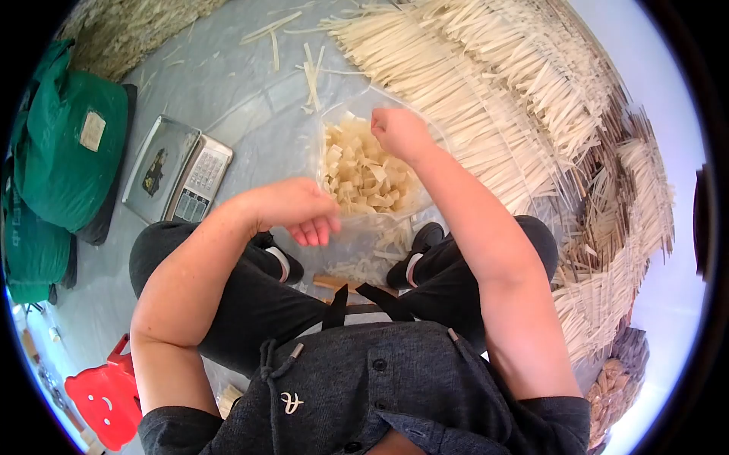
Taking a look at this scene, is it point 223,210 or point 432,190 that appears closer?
point 223,210

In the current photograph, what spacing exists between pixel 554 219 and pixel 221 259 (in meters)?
1.364

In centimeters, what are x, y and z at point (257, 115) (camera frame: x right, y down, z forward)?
(-32.7, -35.6, 66.2)

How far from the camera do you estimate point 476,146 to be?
68.8 cm

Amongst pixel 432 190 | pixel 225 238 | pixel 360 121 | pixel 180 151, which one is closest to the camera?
pixel 225 238

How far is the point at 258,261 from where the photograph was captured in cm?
46.5

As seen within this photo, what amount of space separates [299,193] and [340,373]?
188 mm

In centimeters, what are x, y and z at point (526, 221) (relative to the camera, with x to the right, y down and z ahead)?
(30.5, -0.4, 33.8)

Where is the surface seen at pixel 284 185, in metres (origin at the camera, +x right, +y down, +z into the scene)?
(-0.078, -0.041, 0.242)

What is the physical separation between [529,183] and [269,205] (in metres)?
0.846

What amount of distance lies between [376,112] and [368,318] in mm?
331

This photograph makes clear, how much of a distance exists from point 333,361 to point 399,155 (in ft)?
0.919

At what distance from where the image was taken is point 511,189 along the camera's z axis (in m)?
0.691

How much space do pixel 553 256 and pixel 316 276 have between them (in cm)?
60.9

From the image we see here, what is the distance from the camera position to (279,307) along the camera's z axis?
333 millimetres

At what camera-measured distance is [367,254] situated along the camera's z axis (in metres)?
0.713

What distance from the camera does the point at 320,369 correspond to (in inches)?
7.17

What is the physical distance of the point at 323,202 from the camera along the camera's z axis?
0.274m

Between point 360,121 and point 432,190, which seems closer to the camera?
point 432,190

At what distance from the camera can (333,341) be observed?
211 mm

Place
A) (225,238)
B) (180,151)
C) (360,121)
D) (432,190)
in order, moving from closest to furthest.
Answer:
(225,238) < (432,190) < (360,121) < (180,151)

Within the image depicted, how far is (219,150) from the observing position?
60.6 centimetres
